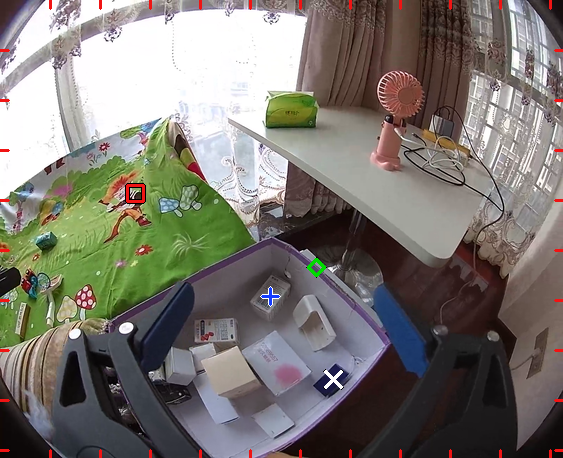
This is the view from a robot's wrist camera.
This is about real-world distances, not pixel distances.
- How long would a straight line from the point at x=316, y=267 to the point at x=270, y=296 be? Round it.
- 10 centimeters
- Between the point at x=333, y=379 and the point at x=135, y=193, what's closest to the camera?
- the point at x=333, y=379
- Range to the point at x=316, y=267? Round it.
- 30 centimeters
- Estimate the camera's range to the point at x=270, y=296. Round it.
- 34 centimeters
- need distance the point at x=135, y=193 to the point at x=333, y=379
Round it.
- 57 centimeters
